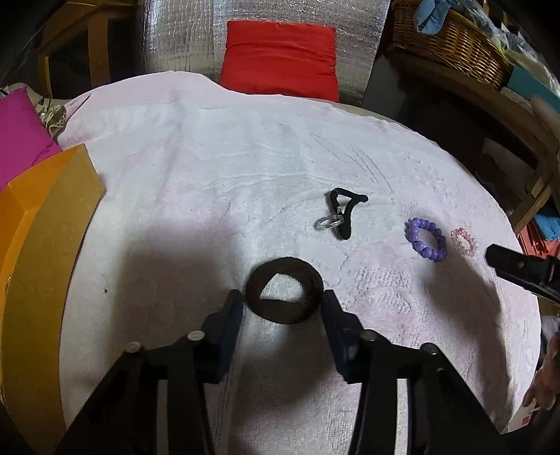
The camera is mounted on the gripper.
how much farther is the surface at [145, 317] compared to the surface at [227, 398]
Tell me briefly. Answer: About 2.1cm.
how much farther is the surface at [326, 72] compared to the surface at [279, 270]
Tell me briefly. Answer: About 41.6cm.
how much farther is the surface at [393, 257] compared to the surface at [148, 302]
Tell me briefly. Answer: About 4.2cm.
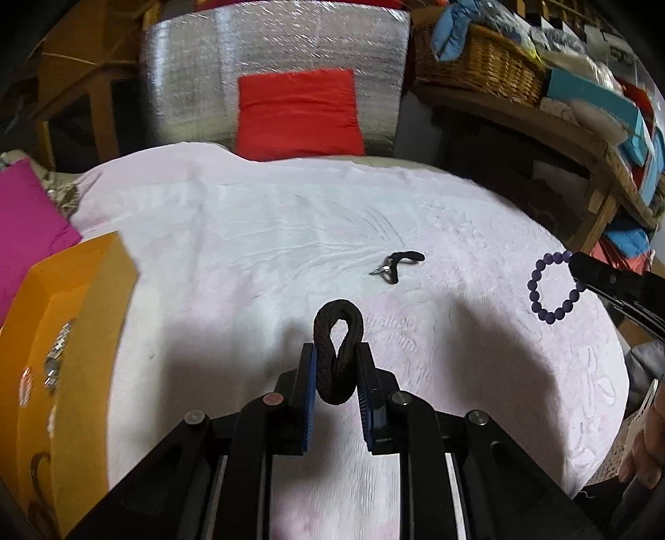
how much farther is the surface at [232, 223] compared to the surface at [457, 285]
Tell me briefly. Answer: About 6.8cm.
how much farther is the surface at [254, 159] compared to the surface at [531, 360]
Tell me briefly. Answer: About 46.3cm.
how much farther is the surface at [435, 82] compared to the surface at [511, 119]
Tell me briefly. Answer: About 14.5cm.
